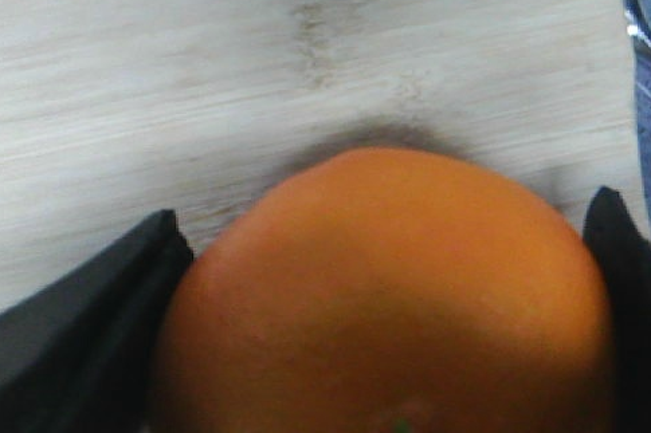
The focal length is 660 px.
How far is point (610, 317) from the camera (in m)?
0.099
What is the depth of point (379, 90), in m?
0.145
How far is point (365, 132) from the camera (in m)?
0.144
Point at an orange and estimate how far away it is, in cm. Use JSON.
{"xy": [399, 287], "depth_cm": 8.6}
